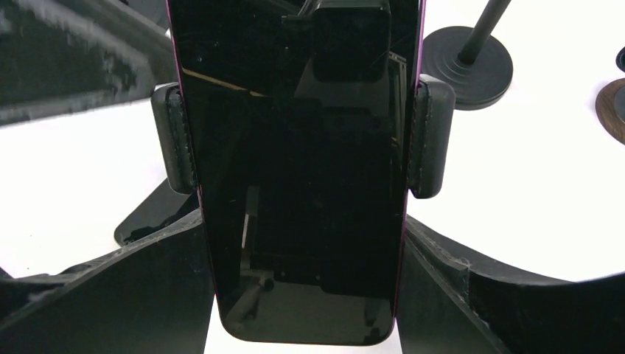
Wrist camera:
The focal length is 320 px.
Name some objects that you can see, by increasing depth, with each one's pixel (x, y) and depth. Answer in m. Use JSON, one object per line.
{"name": "black flat plastic object", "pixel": [434, 105], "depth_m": 0.082}
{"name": "black phone holder", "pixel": [431, 116], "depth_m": 0.083}
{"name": "black flat plastic object", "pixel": [57, 57], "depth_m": 0.088}
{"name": "black flat plastic object", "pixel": [164, 206], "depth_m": 0.317}
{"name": "black flat plastic object", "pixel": [479, 85], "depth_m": 0.352}

